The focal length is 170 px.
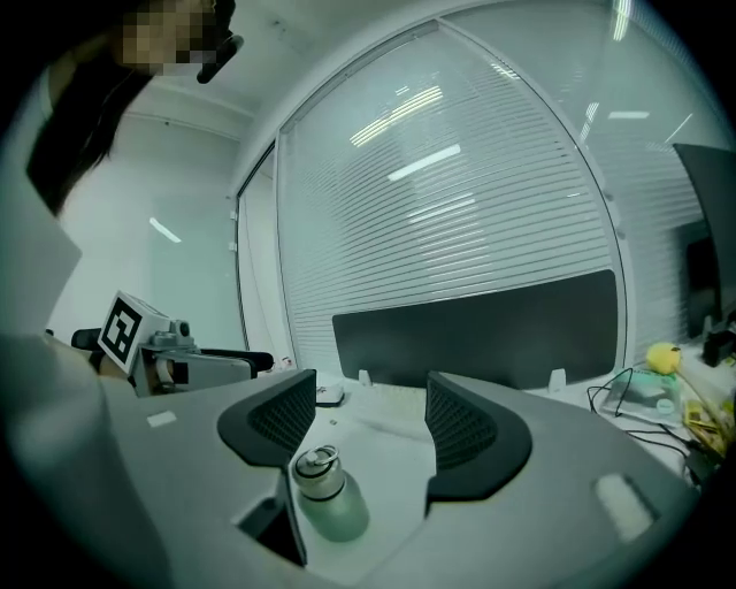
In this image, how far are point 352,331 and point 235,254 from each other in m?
1.535

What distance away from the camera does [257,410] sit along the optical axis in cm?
4.7

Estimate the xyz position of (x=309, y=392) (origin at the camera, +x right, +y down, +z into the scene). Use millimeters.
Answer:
(-33, 57, 85)

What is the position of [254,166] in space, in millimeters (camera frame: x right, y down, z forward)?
(-978, -1054, 1143)

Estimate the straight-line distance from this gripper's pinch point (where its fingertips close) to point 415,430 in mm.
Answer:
292

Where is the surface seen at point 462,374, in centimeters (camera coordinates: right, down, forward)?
(22.6, 20.6, 36.5)

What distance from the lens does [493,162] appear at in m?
0.325

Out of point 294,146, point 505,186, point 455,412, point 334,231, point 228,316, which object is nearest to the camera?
point 455,412

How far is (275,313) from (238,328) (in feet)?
1.533

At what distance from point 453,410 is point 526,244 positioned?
43.2cm

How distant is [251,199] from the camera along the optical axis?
1.523m

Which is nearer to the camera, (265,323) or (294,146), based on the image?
(294,146)

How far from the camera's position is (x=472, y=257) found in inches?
15.09

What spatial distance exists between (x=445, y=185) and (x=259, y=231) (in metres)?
1.867

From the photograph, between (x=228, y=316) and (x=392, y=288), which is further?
(x=228, y=316)

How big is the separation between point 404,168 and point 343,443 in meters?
0.726

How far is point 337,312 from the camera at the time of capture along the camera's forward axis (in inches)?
25.22

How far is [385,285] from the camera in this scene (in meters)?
0.524

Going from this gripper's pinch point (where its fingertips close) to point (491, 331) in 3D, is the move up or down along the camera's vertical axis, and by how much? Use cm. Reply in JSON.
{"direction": "down", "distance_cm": 4.0}

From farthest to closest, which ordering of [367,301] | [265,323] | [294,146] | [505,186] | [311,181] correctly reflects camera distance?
[265,323] > [294,146] > [311,181] > [367,301] > [505,186]

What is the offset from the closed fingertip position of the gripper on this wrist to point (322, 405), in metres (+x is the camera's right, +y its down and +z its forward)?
(-0.124, 0.274, 0.321)

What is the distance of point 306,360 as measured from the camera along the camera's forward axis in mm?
778

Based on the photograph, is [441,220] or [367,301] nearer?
[441,220]

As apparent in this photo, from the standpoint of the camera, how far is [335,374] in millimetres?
647

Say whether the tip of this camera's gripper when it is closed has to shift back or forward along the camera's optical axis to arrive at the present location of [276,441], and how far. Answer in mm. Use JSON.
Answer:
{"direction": "back", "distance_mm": 53}

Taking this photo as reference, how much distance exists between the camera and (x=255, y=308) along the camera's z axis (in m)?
1.544

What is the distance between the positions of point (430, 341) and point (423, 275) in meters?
0.173
